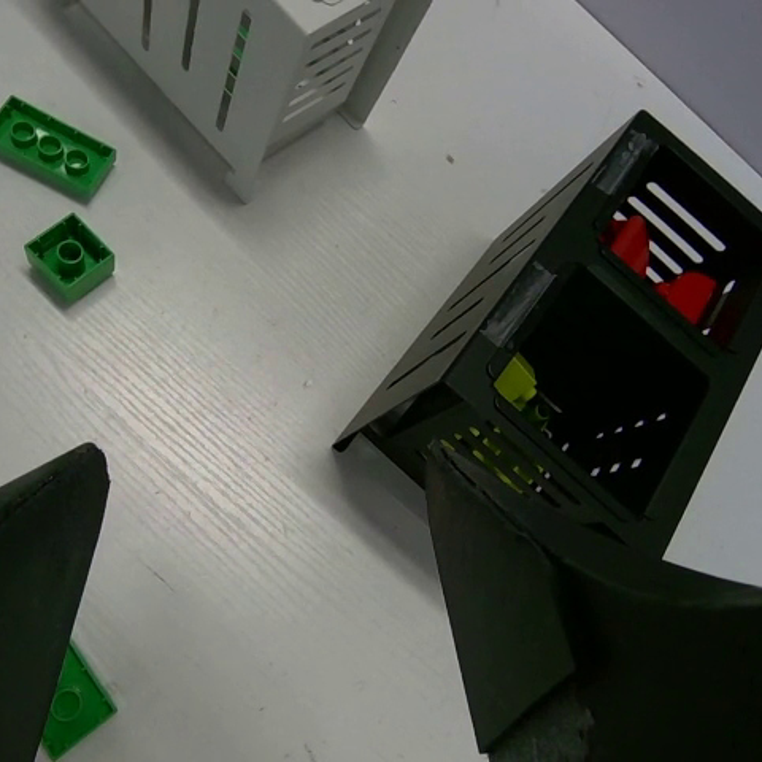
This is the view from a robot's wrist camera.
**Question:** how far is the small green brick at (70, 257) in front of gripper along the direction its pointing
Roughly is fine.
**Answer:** roughly 18 centimetres

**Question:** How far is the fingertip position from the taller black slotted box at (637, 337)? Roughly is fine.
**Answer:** roughly 20 centimetres

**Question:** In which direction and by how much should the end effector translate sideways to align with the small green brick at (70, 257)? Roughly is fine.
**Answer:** left by 11 centimetres

